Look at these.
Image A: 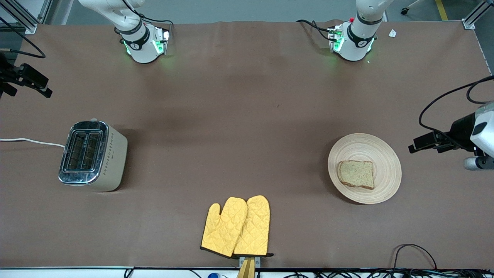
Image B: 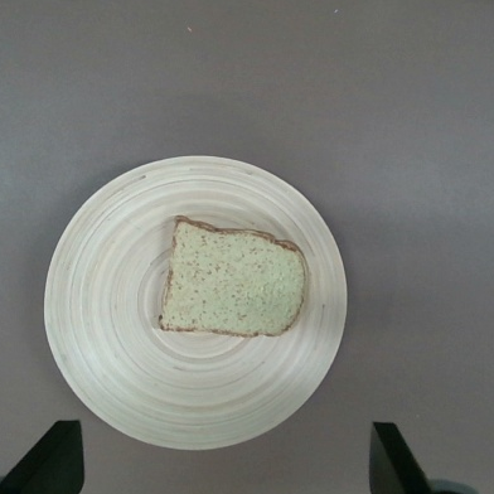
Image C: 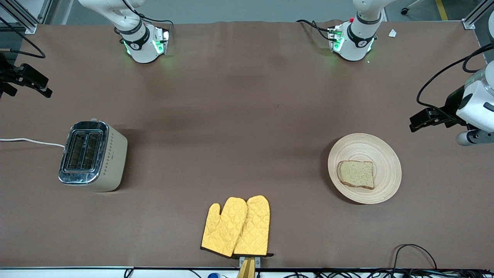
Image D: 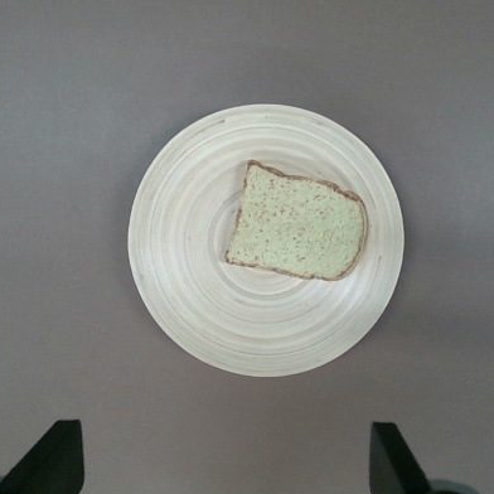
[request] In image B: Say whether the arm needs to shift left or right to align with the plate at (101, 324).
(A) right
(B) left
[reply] B
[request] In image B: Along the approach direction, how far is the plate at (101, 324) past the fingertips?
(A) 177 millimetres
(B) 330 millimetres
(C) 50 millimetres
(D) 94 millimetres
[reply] B
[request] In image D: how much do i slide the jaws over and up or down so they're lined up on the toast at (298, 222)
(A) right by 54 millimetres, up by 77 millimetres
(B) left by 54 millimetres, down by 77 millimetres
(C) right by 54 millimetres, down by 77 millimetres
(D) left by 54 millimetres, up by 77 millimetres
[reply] A
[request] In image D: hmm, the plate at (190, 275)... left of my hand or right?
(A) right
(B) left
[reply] B
